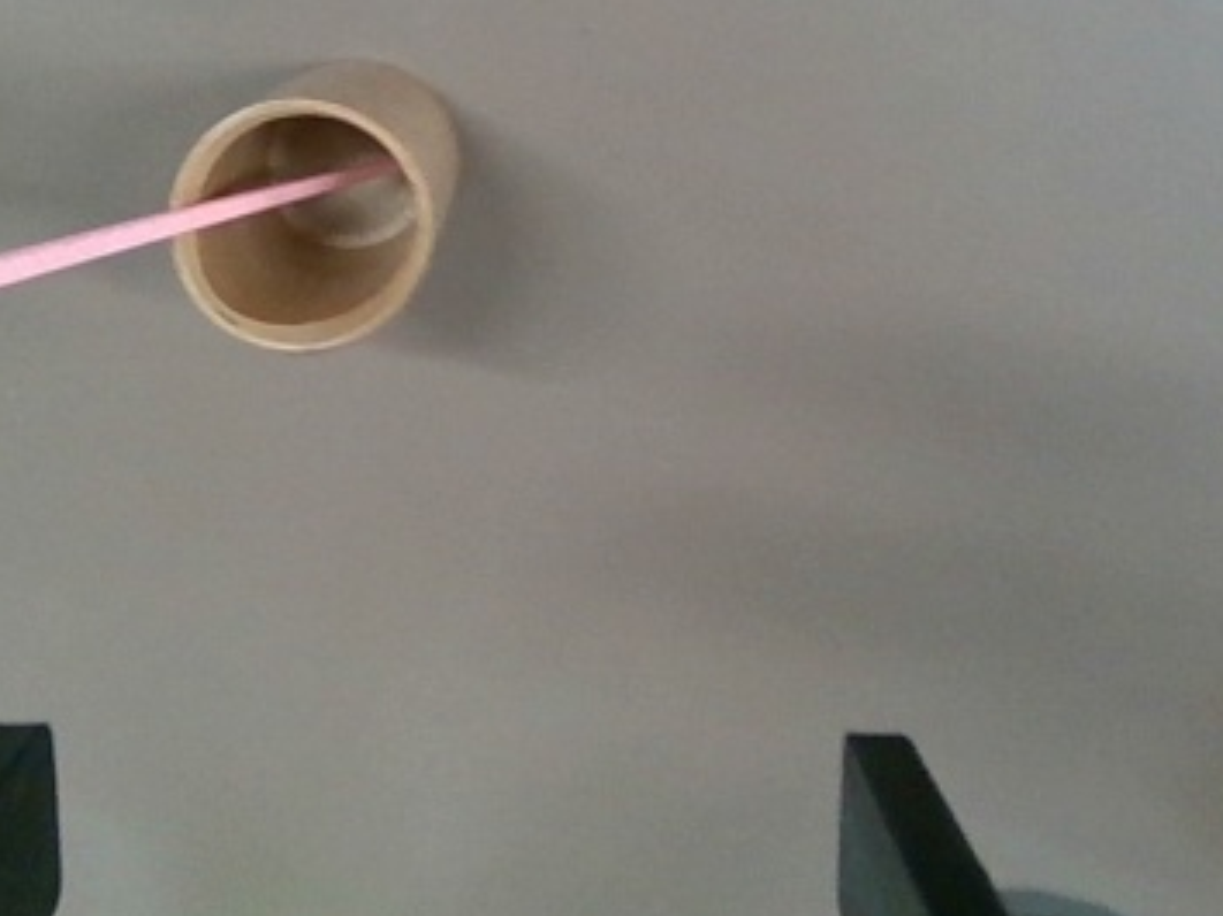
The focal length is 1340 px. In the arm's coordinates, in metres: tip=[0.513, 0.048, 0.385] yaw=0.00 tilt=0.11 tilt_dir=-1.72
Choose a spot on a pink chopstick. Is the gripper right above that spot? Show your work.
Pink chopstick: at (15, 267)
Spot straight below the gripper: (530, 205)
Error right in the image ≈ -0.130 m
Error up in the image ≈ 0.020 m (measured parallel to the ground, though from here the point appears below the landing spot)
Image right, in the arm's axes = (cos(yaw), sin(yaw)) = (cos(0.00), sin(0.00)) = (1.000, 0.000)
Image up, in the arm's axes = (-sin(yaw), cos(yaw)) = (0.000, 1.000)
Move = error right * image right + error up * image up = -0.130 * (1.000, 0.000) + 0.020 * (0.000, 1.000) = (-0.130, 0.020) m
Target = tip + move = (0.513, 0.048) + (-0.130, 0.020) = (0.383, 0.068) m
Length of the move = sqrt((-0.130)^2 + 0.020^2) = 0.132 m
Lined up (within 0.02 m)? 0.132 >= 0.02, so no
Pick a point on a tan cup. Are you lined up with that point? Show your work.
Tan cup: at (302, 278)
Spot straight below the gripper: (530, 205)
Error right in the image ≈ -0.082 m
Error up in the image ≈ -0.016 m
Image right, in the arm's axes = (cos(yaw), sin(yaw)) = (cos(0.00), sin(0.00)) = (1.000, 0.000)
Image up, in the arm's axes = (-sin(yaw), cos(yaw)) = (0.000, 1.000)
Move = error right * image right + error up * image up = -0.082 * (1.000, 0.000) + (-0.016) * (0.000, 1.000) = (-0.082, -0.016) m
Target = tip + move = (0.513, 0.048) + (-0.082, -0.016) = (0.431, 0.032) m
Length of the move = sqrt((-0.082)^2 + (-0.016)^2) = 0.084 m
Lined up (within 0.02 m)? 0.084 >= 0.02, so no
